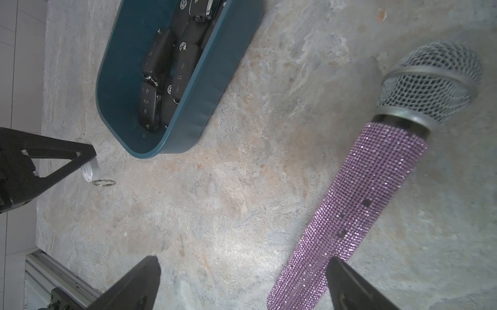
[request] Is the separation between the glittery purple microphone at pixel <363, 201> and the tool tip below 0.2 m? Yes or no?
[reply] yes
